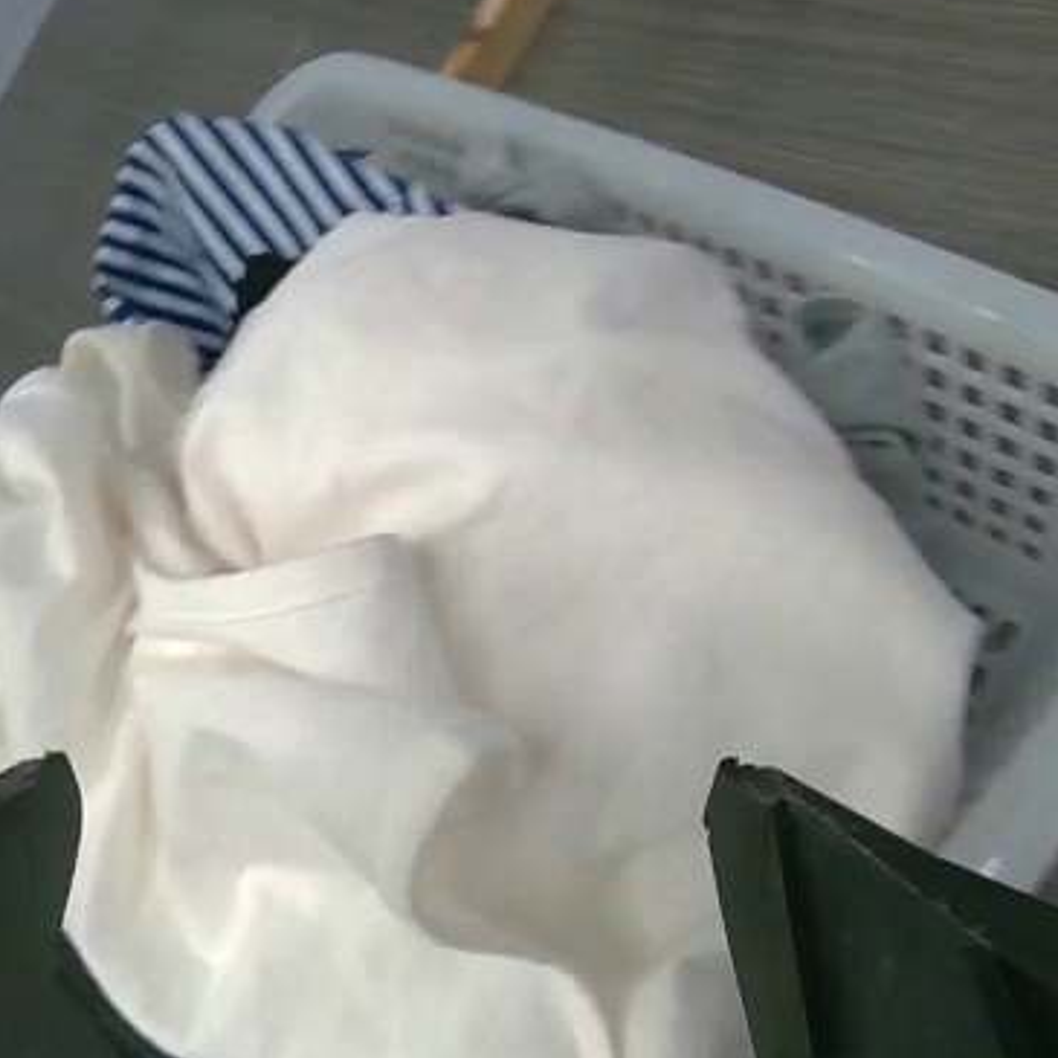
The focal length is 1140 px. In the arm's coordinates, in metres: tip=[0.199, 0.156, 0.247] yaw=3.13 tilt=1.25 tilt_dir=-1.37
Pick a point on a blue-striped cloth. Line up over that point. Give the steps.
Blue-striped cloth: at (215, 192)
Spot straight below the gripper: (662, 868)
Error right in the image ≈ -0.141 m
Error up in the image ≈ 0.229 m
Image right, in the arm's axes = (cos(yaw), sin(yaw)) = (cos(3.13), sin(3.13)) = (-1.000, 0.012)
Image up, in the arm's axes = (-sin(yaw), cos(yaw)) = (-0.012, -1.000)
Move = error right · image right + error up · image up = -0.141 · (-1.000, 0.012) + 0.229 · (-0.012, -1.000) = (0.138, -0.231) m
Goal = tip + move = (0.199, 0.156) + (0.138, -0.231) = (0.337, -0.075) m
Distance to move = √(0.138² + (-0.231)²) = 0.269 m
Lined up before moving (within 0.02 m)? 0.269 ≥ 0.02, so no
